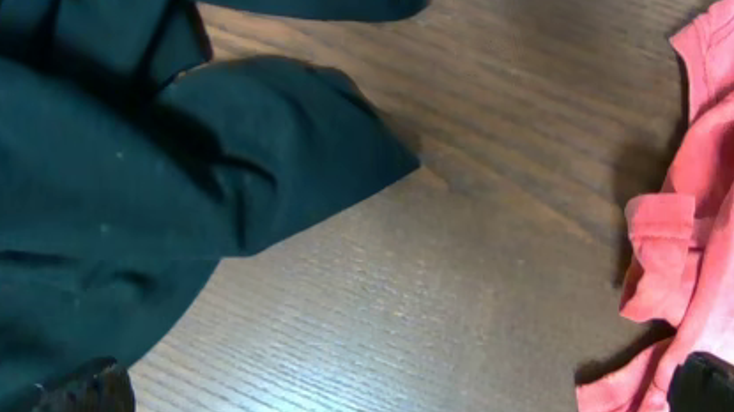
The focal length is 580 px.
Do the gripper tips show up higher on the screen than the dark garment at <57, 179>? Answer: No.
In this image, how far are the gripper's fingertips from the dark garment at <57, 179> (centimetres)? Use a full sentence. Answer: The gap between the jaw tips and the dark garment at <57, 179> is about 21.0 cm.
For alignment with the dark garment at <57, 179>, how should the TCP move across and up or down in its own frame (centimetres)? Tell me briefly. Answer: Shift 14.6 cm to the left and 3.3 cm down.
